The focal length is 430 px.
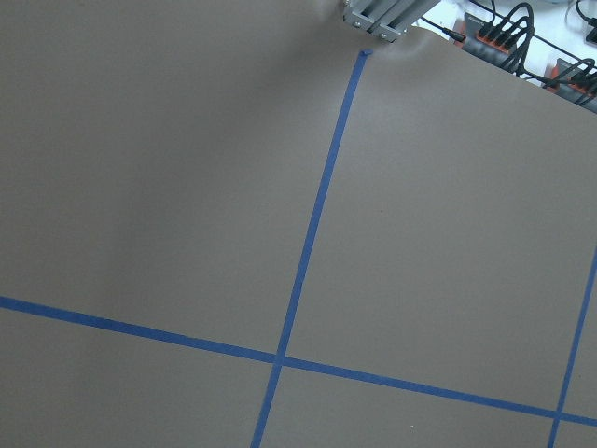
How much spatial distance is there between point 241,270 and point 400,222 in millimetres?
191

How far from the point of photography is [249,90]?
17.63 inches

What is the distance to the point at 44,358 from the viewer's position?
400 millimetres

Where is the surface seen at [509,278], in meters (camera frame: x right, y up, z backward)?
(0.265, -0.066, -0.542)

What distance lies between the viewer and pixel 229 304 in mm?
446

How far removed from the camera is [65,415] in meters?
0.405

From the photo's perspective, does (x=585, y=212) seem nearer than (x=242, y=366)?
No

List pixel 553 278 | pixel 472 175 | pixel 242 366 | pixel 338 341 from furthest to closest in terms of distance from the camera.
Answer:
pixel 553 278 → pixel 472 175 → pixel 338 341 → pixel 242 366

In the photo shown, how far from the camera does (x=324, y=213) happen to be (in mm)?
473

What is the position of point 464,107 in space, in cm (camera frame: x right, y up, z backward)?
(19.8, 14.1, -51.9)

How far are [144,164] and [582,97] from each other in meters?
0.639

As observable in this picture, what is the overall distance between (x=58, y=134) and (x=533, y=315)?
0.579 m

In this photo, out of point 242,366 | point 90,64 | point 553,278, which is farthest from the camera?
point 553,278

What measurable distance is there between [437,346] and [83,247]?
0.403m

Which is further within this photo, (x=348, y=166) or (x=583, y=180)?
(x=583, y=180)

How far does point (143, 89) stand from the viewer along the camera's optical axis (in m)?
0.419

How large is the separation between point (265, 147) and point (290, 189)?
50mm

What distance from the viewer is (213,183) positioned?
440 millimetres

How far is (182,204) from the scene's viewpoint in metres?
0.432

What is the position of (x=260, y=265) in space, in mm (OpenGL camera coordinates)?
(-40, -42, -455)

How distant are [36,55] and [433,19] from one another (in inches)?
19.57

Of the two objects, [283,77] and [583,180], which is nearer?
[283,77]

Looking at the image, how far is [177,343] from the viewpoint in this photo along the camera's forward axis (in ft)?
1.420
